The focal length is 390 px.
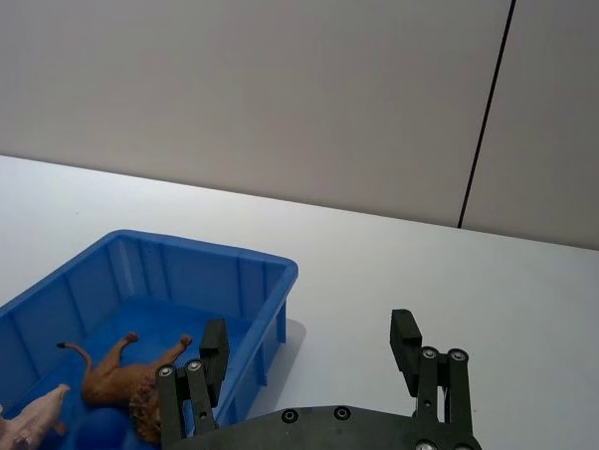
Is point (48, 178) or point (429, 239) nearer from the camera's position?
point (429, 239)

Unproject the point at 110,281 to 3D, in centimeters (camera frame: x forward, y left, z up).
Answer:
(35.0, 17.0, -5.1)

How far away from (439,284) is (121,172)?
1.756 ft

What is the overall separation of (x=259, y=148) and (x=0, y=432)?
16.99 inches

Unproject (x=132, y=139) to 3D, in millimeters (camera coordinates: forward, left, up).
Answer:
(627, 268, 137)

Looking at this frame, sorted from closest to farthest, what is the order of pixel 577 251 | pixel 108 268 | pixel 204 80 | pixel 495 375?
pixel 495 375
pixel 108 268
pixel 577 251
pixel 204 80

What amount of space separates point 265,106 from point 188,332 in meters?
0.327

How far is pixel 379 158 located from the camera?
0.521 m

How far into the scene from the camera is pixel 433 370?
0.454 ft

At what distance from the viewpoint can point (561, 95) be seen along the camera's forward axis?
422mm

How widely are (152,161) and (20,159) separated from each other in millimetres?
269

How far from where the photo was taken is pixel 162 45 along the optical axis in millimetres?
540

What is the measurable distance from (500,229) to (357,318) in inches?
10.46

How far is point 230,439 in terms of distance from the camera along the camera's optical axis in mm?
107

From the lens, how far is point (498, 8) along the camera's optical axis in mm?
406

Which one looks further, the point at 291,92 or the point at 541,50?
the point at 291,92

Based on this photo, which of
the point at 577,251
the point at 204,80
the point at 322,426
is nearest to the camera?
the point at 322,426

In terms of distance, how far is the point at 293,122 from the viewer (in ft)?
1.761

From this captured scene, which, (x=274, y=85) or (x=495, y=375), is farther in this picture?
(x=274, y=85)

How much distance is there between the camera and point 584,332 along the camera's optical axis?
35.6cm

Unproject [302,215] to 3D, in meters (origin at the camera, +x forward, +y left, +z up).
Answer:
(0.542, -0.005, 0.013)

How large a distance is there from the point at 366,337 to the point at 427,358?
0.692ft

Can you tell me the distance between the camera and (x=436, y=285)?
0.414 metres
